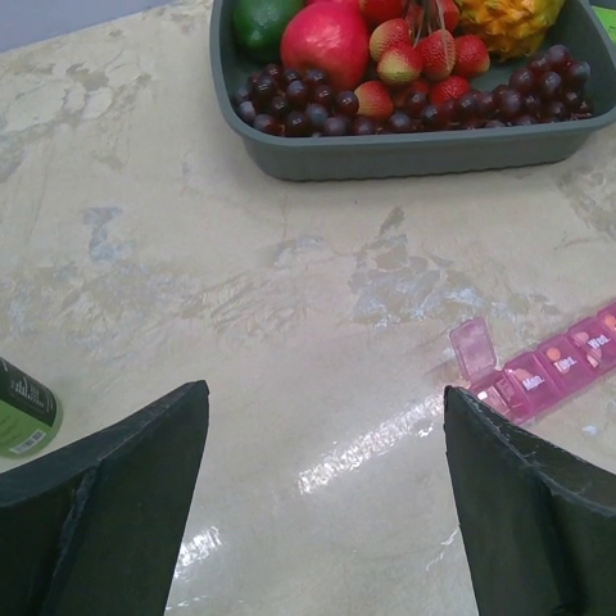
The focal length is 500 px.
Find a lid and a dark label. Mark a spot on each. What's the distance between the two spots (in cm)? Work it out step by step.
Lid: at (470, 340), depth ≈ 33.2 cm
Dark label: at (12, 385), depth ≈ 27.9 cm
Gap in the image plane ≈ 27.1 cm
Depth gap = 33.2 − 27.9 = 5.3 cm
Total distance = √(gap in the image plane² + depth gap²) = √(27.1² + 5.3²) = 27.6 cm
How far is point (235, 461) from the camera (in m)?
0.327
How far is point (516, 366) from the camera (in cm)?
34.5
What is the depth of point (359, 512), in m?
0.317
